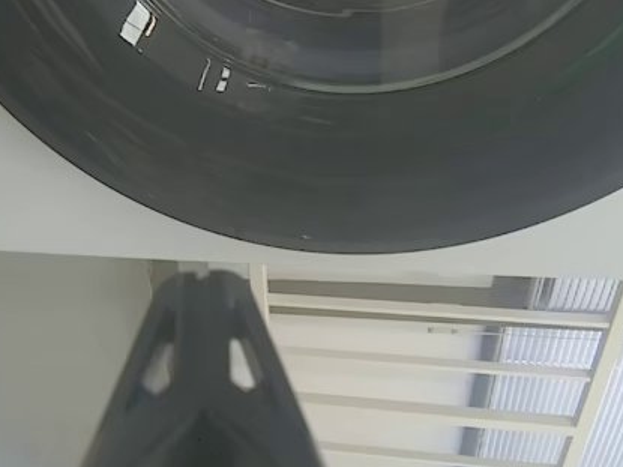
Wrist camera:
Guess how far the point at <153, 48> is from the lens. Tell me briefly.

The depth of the point at <153, 48> is 39 cm.

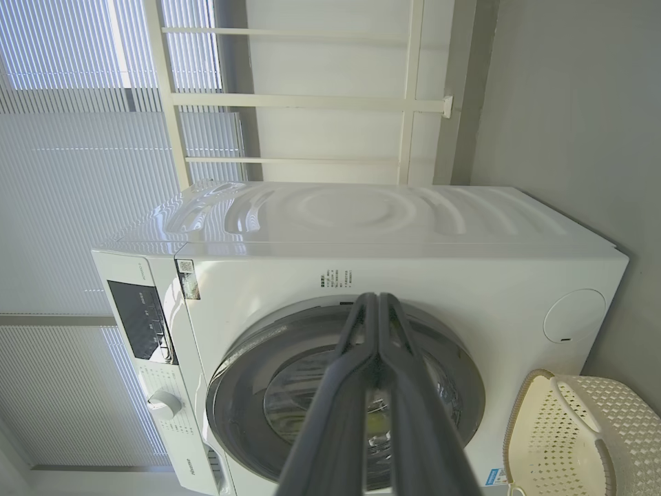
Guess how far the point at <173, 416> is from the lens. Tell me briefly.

The depth of the point at <173, 416> is 59 cm.

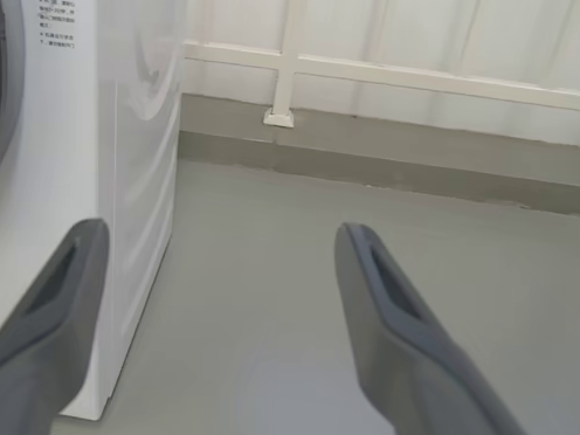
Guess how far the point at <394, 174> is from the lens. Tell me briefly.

The depth of the point at <394, 174> is 133 cm.

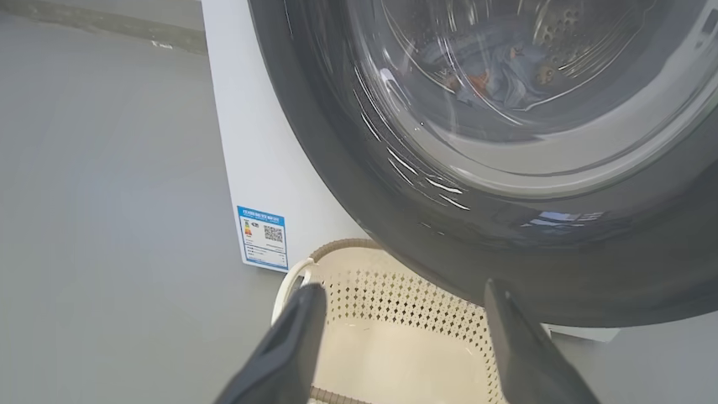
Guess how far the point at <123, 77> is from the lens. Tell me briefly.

The depth of the point at <123, 77> is 106 cm.

